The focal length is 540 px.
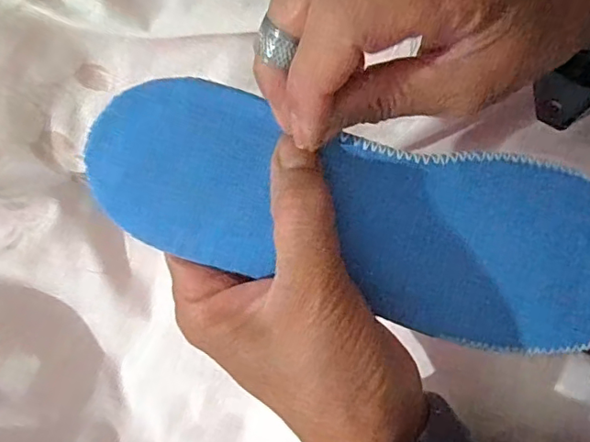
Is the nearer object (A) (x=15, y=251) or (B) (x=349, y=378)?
(B) (x=349, y=378)

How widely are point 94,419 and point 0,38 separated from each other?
0.26 metres

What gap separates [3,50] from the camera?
0.36 meters

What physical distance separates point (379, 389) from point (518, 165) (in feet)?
0.37

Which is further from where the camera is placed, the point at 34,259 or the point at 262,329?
the point at 34,259

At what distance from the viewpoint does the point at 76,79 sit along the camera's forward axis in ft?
1.26

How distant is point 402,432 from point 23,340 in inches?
11.33

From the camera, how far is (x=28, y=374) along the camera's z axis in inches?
14.28

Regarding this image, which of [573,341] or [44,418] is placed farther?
[44,418]

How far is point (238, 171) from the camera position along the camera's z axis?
196mm

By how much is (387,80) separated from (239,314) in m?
0.10

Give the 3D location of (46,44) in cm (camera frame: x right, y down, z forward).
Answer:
(-16.9, -12.0, 37.4)

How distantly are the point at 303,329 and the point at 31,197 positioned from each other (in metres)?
0.28

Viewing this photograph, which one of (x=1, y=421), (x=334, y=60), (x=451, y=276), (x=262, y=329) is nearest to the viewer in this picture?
(x=334, y=60)

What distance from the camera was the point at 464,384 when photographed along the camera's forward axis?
254 mm

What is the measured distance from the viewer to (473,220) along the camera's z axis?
216 millimetres

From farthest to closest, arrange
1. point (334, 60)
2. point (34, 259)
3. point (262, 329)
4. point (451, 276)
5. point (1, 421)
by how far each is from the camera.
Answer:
1. point (34, 259)
2. point (1, 421)
3. point (451, 276)
4. point (262, 329)
5. point (334, 60)

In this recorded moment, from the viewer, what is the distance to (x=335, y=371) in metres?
0.17

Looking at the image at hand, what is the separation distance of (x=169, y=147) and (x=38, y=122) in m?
0.23

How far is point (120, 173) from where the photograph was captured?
0.19 m

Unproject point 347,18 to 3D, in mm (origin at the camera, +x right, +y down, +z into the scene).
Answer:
(14, -55, 147)

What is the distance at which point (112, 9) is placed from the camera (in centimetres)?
35.9

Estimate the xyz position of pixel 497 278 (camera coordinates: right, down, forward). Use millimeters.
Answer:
(83, 23, 219)
